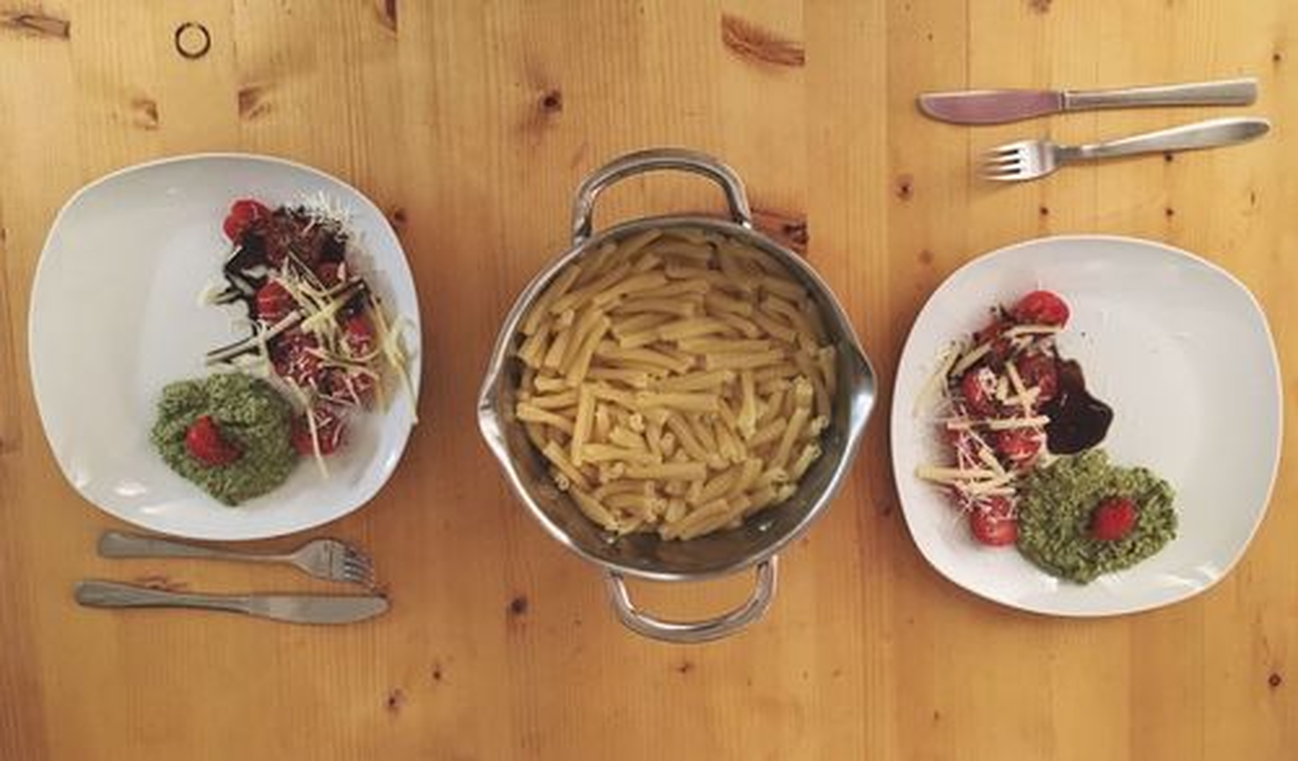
Edge to edge, the white square plate @ (164, 338) spans 25.9 cm.
In real life, the silver fork @ (1127, 146) is about 19.0 cm long.
The physical width of the stainless steel pot @ (717, 544) comes out to 23.4 cm.
The silver fork @ (1127, 146) lies at roughly 117.3 cm from the camera.
The length of the silver knife @ (1078, 102) is about 22.0 cm.
